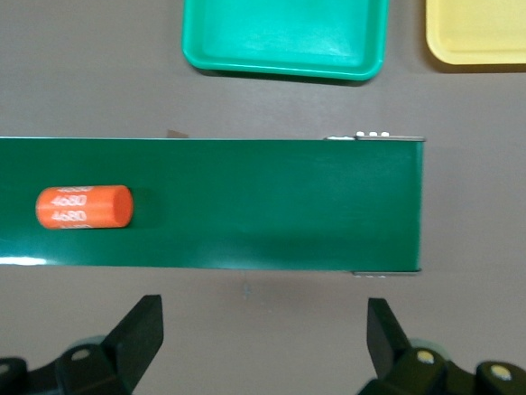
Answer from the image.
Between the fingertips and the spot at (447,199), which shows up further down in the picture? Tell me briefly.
In the picture, the fingertips appear further down.
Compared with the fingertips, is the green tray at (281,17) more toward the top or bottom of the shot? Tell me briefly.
The green tray at (281,17) is nearer the top of the shot than the fingertips.
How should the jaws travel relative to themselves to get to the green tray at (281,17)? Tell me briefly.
0.002 m right, 0.235 m up and 0.319 m forward from the fingertips.
